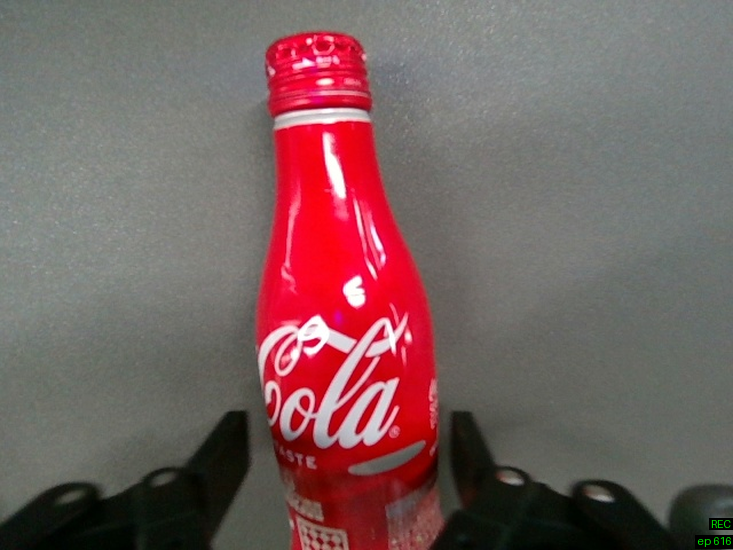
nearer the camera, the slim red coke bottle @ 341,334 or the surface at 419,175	the slim red coke bottle @ 341,334
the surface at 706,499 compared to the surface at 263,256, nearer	the surface at 263,256
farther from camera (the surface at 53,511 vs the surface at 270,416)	the surface at 270,416
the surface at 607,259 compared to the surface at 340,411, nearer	the surface at 340,411
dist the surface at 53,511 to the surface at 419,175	130 millimeters
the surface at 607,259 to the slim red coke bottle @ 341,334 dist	106 millimeters
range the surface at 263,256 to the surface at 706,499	196 millimeters
